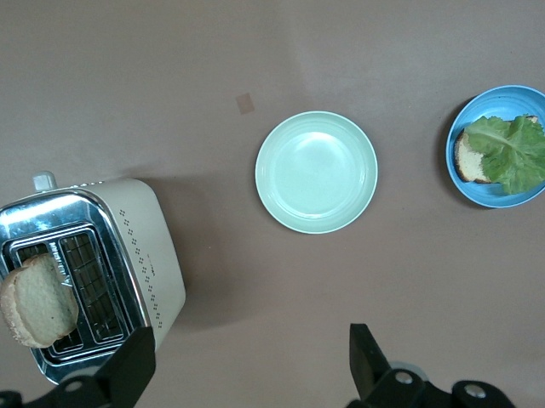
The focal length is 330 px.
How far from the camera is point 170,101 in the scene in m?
0.537

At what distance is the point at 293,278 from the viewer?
0.586 metres

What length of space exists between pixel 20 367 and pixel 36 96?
489 millimetres

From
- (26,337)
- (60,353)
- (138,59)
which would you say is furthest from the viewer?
(138,59)

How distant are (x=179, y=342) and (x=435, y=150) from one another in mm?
566

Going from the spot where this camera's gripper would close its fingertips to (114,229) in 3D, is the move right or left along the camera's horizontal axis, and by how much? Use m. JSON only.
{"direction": "left", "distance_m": 0.180}

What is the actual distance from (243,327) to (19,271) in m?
0.360

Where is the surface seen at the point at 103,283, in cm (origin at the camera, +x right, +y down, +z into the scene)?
(-21.9, 9.7, 41.7)

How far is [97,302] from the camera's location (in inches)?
16.33

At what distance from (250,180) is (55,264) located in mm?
300

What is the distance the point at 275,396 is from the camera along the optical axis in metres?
0.623

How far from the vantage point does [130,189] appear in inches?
18.62

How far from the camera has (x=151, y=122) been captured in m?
0.541

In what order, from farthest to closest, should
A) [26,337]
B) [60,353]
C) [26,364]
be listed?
[26,364]
[60,353]
[26,337]

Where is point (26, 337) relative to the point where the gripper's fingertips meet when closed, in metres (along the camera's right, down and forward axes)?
(-0.262, 0.081, 0.194)

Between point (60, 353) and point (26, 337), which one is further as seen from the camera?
point (60, 353)

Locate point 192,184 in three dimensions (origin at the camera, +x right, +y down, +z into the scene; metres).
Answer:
(-0.141, -0.038, 0.558)

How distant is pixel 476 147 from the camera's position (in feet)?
1.746

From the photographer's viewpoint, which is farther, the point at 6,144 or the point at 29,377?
the point at 29,377

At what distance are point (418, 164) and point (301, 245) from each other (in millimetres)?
242

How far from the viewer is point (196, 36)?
1.713 ft

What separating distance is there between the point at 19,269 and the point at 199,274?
0.268 meters

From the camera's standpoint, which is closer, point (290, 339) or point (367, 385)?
point (367, 385)

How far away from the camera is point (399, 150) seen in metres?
0.555

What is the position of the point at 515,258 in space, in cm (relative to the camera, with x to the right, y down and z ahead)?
(43.1, 9.2, 58.7)

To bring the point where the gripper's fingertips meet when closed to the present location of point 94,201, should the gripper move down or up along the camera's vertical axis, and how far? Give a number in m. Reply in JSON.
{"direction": "up", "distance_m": 0.070}

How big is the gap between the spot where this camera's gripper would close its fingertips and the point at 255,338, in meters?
0.475
